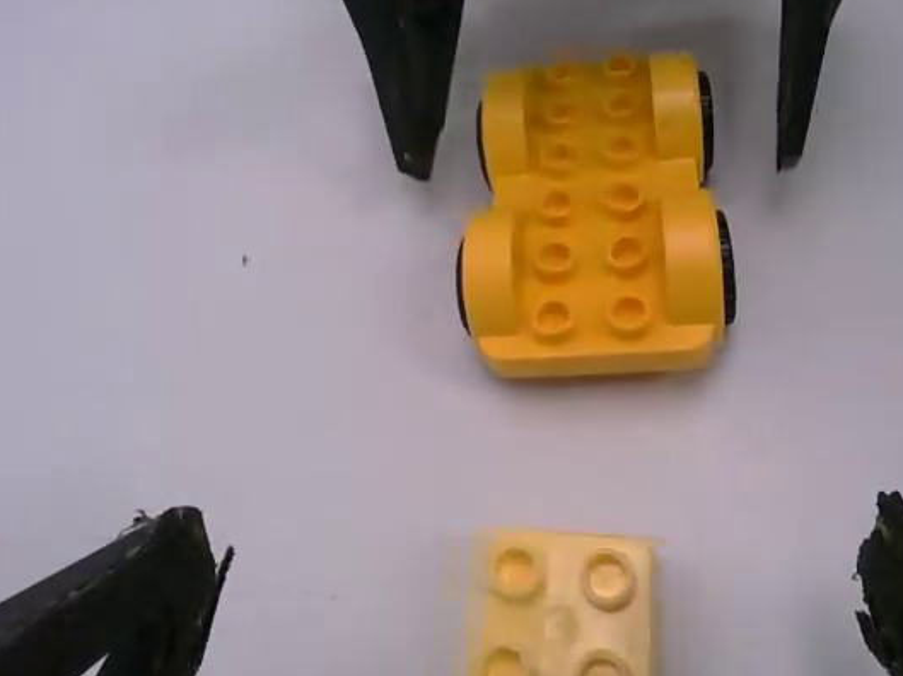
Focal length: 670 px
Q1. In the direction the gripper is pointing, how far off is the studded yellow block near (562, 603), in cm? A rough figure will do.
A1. 1 centimeter

